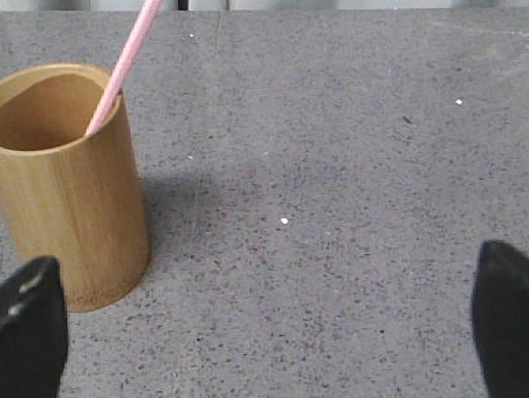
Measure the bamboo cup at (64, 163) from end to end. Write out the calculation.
Real size ≈ 14.9 cm
Opposite edges: (30, 67), (114, 301)
Size in the image = √((114 − 30)² + (301 − 67)²) = 249 px
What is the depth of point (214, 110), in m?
0.574
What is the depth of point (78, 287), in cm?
39.8
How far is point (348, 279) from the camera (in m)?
0.431
